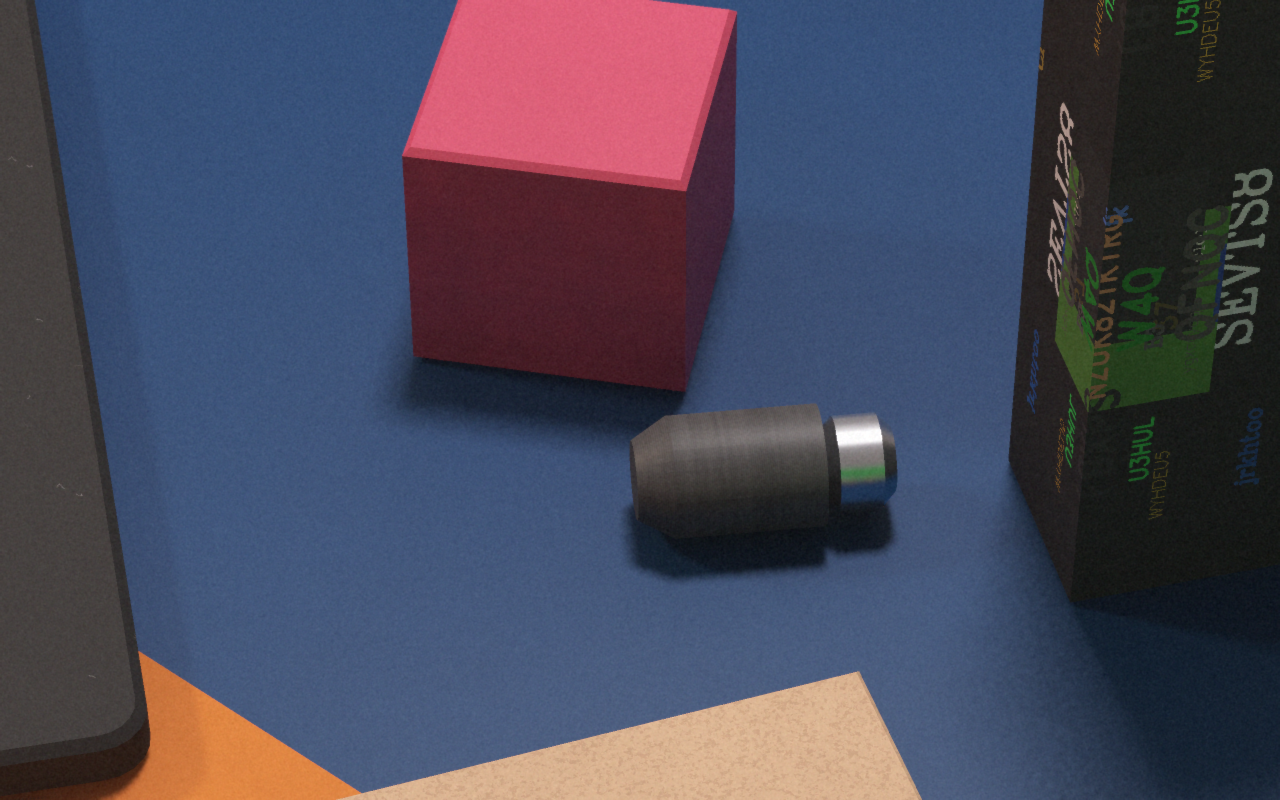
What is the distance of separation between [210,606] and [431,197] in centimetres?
9.0

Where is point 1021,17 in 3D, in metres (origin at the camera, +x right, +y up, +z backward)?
(0.084, 0.084, -0.940)

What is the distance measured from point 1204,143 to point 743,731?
0.450 feet

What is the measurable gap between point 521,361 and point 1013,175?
0.119 meters

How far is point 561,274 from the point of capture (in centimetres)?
83.7

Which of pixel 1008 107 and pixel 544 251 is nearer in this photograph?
pixel 544 251

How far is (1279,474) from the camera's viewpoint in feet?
2.626

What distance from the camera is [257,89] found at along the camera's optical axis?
0.924 metres

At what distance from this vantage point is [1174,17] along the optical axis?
2.348 ft

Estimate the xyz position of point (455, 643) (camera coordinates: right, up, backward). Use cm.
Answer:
(-3.5, -4.6, -80.5)

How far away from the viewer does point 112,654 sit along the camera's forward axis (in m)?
0.787

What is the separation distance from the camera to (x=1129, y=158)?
2.413 feet

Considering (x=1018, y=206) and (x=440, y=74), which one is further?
(x=1018, y=206)

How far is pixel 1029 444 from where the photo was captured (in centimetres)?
82.1

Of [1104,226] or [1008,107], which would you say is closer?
[1104,226]

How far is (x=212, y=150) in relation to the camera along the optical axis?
0.909 meters

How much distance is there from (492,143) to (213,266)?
0.086 m
